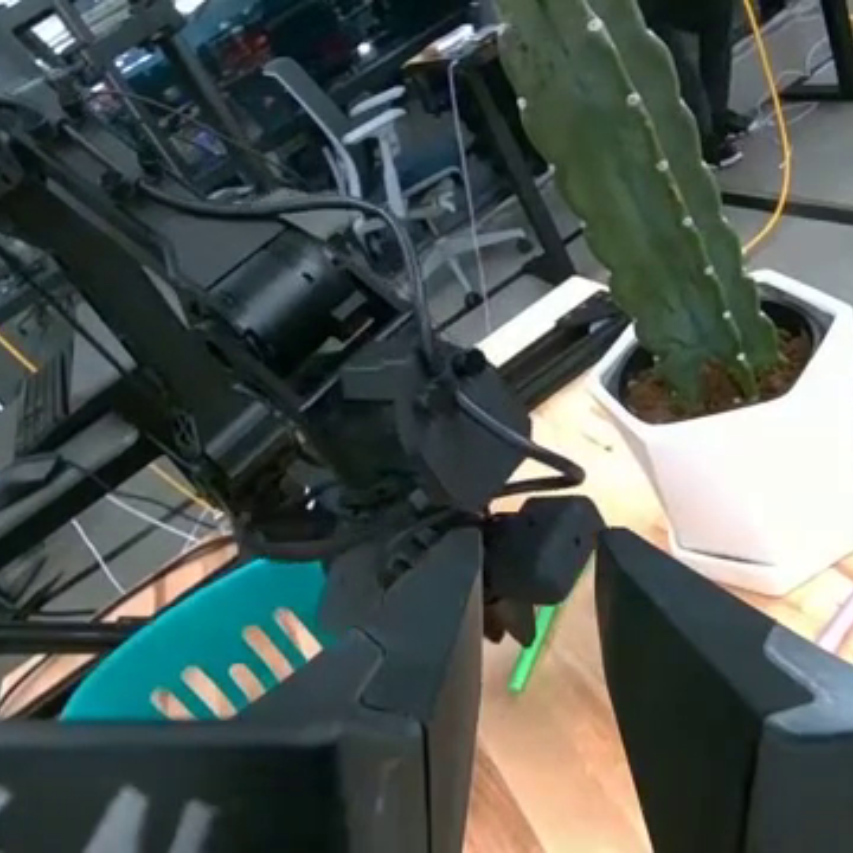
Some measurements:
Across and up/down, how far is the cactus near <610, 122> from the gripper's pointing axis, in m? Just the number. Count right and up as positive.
(0.046, 0.062)
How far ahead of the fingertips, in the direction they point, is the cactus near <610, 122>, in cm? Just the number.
25.0
